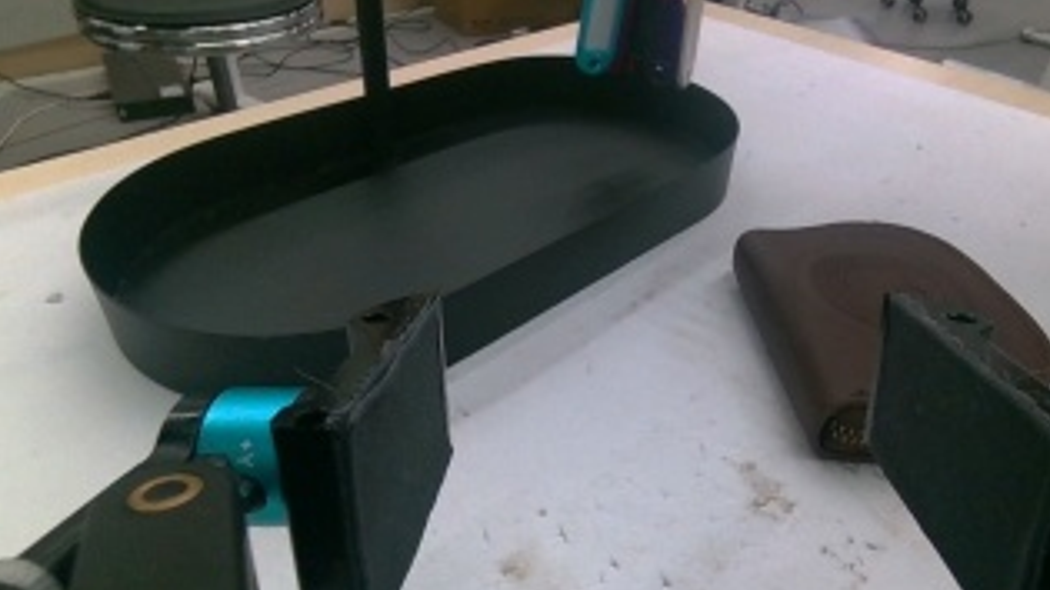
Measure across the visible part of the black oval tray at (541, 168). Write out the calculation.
Physical size ≈ 27.6 cm
Opposite edges: (103, 312), (733, 139)
Size in the image = √((733 − 103)² + (312 − 139)²) = 653 px
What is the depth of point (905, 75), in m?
0.519
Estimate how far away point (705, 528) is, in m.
0.202
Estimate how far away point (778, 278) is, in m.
0.257
